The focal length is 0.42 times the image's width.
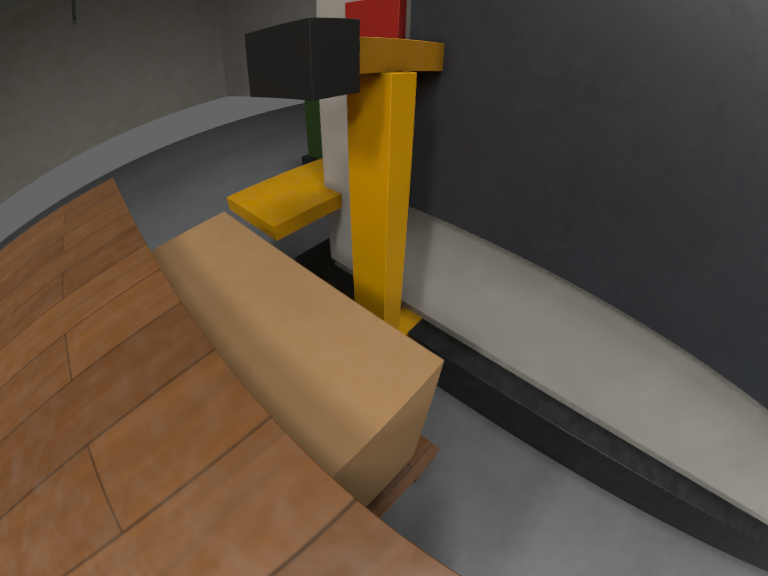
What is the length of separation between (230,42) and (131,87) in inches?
131.79

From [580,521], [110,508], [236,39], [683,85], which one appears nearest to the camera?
[110,508]

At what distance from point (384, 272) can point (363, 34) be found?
0.68 m

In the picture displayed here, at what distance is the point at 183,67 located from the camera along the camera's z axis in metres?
6.92

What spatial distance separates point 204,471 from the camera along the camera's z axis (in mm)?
281

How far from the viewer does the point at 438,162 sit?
0.77 m

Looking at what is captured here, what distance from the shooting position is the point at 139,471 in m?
0.26

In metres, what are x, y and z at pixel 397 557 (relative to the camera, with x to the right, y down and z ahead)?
(0.013, 0.260, 0.231)

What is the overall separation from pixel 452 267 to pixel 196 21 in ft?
37.66

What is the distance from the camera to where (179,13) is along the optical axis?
5.67 m

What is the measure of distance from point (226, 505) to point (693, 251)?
2.852 feet

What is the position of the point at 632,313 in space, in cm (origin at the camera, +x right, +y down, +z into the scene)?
(58.7, 6.0, 59.6)

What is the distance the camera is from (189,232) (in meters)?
0.82

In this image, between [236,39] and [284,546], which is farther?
[236,39]

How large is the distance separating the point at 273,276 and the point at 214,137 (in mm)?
5086

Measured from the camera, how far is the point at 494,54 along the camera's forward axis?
20.37 inches

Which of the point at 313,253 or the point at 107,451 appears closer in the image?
the point at 107,451

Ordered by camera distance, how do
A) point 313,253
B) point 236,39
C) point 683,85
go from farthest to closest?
point 236,39 → point 313,253 → point 683,85

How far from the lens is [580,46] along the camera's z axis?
395 mm

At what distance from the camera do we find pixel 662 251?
1.590 ft

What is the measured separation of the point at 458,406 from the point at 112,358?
120.4 centimetres

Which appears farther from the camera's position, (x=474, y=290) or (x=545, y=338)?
(x=474, y=290)

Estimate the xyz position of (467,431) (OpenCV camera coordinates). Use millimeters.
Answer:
(332, 571, 1157)
